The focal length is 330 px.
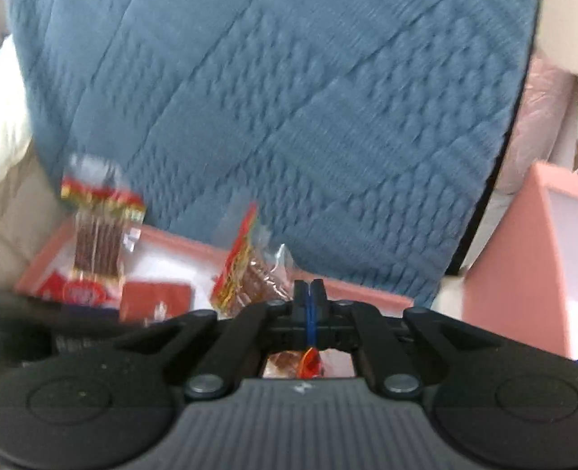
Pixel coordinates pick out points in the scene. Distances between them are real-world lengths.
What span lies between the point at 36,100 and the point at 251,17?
0.23 meters

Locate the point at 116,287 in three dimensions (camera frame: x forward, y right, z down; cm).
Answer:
(27.1, -15.8, 5.2)

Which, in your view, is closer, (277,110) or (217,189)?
(277,110)

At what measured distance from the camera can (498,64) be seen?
122 millimetres

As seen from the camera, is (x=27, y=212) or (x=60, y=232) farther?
(x=60, y=232)

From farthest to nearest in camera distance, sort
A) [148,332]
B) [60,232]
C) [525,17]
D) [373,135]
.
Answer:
[60,232]
[373,135]
[525,17]
[148,332]

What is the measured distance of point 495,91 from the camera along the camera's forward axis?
131 mm

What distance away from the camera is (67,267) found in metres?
0.28

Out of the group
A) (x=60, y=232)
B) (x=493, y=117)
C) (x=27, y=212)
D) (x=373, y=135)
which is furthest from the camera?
(x=60, y=232)

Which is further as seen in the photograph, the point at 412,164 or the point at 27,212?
the point at 27,212

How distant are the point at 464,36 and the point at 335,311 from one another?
13.7 centimetres

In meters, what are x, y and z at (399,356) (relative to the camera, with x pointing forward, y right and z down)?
(0.065, 0.023, 0.027)

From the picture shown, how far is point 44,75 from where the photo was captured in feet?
0.68

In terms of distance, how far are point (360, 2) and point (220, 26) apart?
80 mm

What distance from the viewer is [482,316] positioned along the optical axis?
18.9cm

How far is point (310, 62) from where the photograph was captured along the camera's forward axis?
0.16 metres

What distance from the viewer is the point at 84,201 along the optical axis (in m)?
0.27

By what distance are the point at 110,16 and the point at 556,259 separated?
0.989ft

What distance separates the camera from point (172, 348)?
6.9 cm

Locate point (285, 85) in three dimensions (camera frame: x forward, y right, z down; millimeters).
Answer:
(171, -3, -84)

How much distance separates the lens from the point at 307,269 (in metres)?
0.27

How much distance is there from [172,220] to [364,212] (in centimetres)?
17.5

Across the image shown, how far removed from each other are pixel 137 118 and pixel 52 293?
18.7 cm
